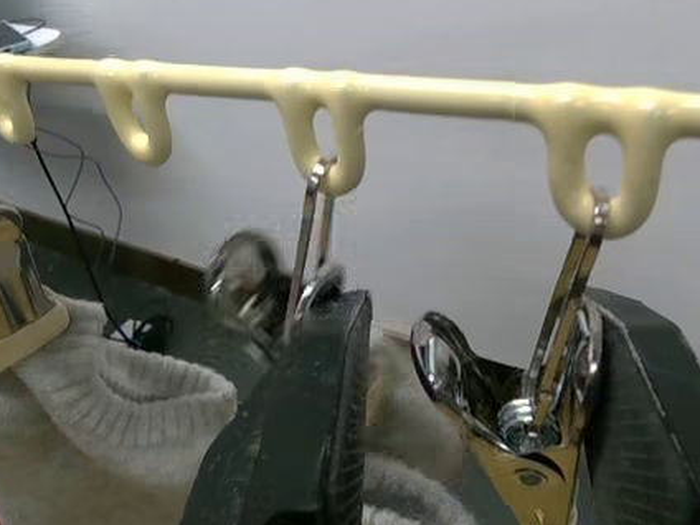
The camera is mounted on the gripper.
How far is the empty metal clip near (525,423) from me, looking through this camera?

3.6 in

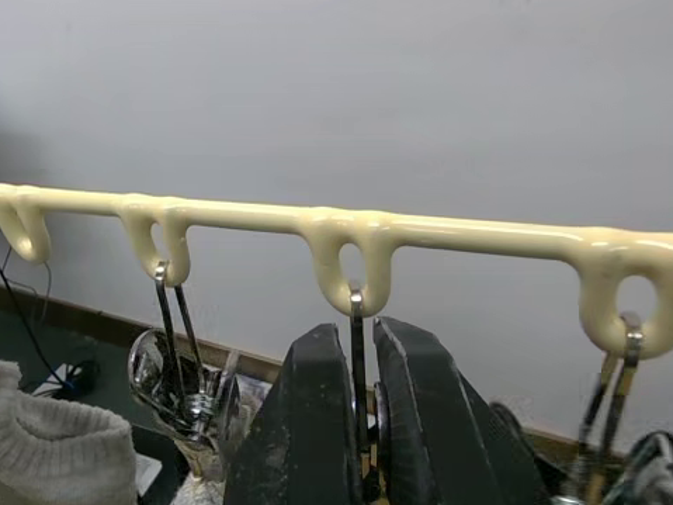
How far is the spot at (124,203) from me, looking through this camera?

5.4 in

